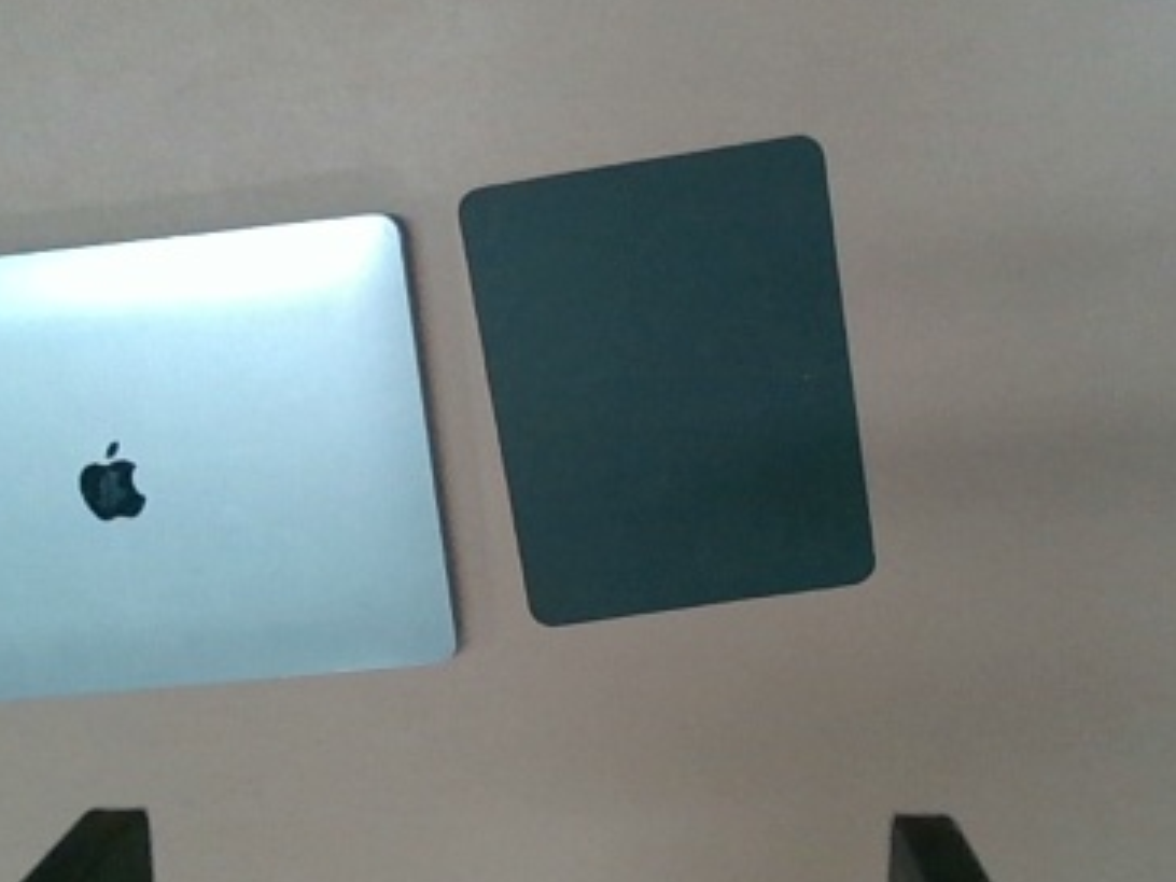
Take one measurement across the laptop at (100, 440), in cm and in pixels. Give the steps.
True size ≈ 21.2 cm
Opposite edges: (79, 250), (129, 690)
Size in pixels = √((129 - 79)² + (690 - 250)²) = 443 px
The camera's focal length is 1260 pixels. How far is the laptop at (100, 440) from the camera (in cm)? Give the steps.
Depth = focal length × true size / size in pixels = 1260 × 21.2 / 443 = 60.3 cm
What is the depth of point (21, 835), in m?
0.628
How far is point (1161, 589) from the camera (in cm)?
58.7
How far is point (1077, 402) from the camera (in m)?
0.571
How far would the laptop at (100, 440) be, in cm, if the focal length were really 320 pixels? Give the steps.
Depth = focal length × true size / size in pixels = 320 × 21.2 / 443 = 15.3 cm
